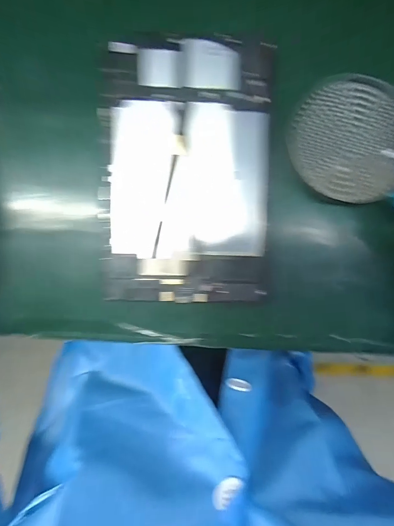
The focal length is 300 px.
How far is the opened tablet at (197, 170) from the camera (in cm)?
27.7
